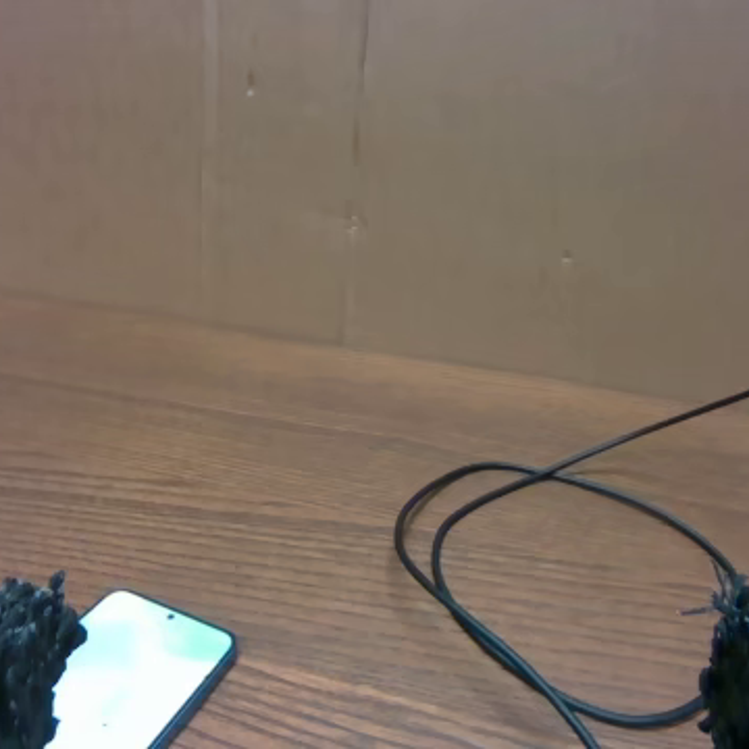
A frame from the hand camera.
> Identify whether the phone is left or right of the gripper in the image.
Left
> How far into the scene is the phone, counting from the camera (cm)?
29.4 centimetres
> What up/down adjustment of the end effector, in its own frame, centers it on the phone (cm)?
Down 16.8 centimetres
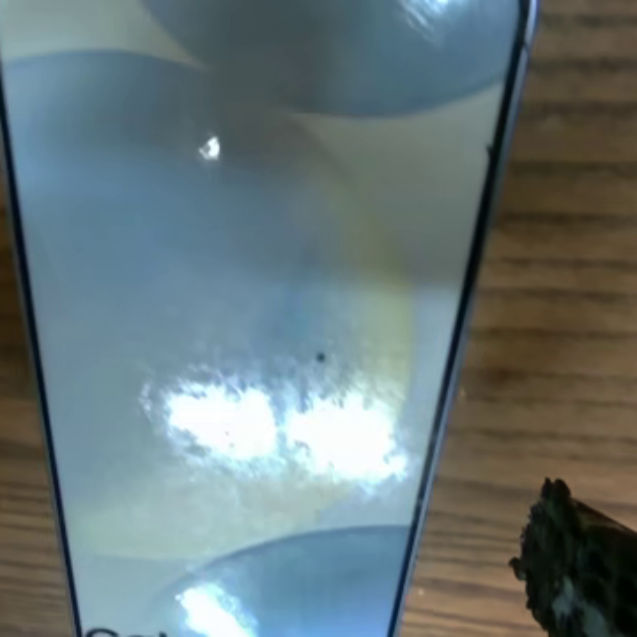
> How far into the scene is the phone, counting from the camera (cm)?
8.6 centimetres
> What up/down adjustment of the end effector, in its own frame, centers it on the phone (cm)?
Up 5.8 centimetres
